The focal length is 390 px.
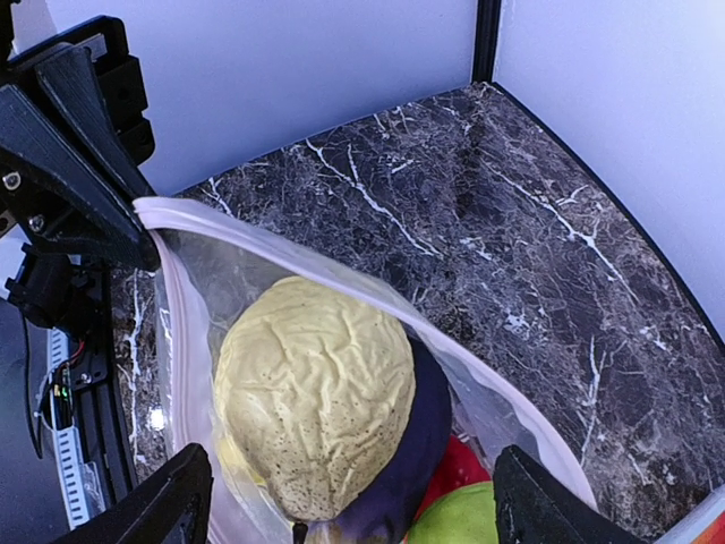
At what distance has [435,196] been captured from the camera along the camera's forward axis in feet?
1.620

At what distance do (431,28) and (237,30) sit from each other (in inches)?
12.35

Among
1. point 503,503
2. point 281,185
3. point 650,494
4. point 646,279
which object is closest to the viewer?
point 503,503

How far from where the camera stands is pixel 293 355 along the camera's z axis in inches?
4.34

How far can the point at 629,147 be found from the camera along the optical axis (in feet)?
1.384

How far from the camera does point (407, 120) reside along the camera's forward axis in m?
0.577

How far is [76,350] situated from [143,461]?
18.7cm

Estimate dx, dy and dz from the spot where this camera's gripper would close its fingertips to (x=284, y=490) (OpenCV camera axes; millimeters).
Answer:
(-21, 14, 10)

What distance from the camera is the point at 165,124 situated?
0.495 metres

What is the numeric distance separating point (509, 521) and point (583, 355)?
355 mm

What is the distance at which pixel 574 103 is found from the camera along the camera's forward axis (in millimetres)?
485

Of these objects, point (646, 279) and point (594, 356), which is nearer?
point (594, 356)

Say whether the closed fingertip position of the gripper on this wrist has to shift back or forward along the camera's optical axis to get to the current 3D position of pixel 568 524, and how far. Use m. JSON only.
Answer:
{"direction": "back", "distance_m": 0.037}

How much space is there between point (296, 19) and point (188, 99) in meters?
0.189

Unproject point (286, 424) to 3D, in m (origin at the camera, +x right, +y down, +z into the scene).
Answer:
(-0.019, 0.043, 0.104)

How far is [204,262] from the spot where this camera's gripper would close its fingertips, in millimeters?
68

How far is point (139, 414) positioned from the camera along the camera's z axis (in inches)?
15.25

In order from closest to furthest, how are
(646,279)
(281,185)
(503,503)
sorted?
(503,503) < (646,279) < (281,185)

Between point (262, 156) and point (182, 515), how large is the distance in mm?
556

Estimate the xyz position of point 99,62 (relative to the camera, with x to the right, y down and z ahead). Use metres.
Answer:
(-0.104, -0.087, 0.120)

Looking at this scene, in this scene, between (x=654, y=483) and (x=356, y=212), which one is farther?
(x=356, y=212)

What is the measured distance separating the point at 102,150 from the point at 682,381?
0.540 m

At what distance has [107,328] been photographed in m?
0.447

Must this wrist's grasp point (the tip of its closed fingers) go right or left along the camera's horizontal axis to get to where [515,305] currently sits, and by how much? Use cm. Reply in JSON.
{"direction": "right", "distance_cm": 18.3}

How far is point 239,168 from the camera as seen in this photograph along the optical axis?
56.5cm

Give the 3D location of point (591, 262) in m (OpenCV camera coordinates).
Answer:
(0.298, -0.013, 0.420)
